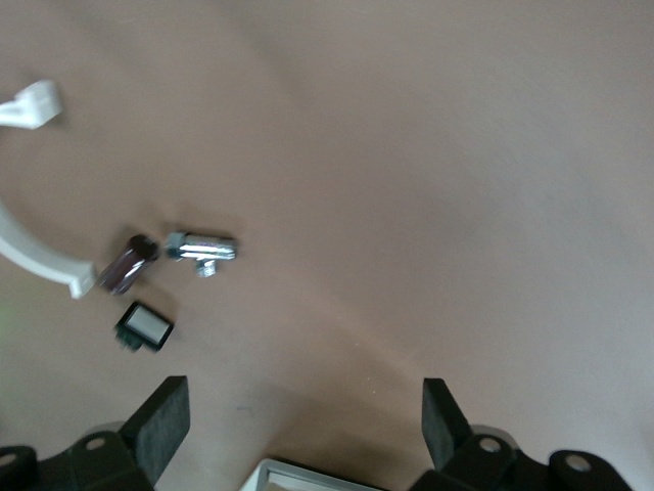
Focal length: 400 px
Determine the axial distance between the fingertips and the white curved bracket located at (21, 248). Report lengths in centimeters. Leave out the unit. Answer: 20.8
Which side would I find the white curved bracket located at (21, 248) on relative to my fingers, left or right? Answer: left
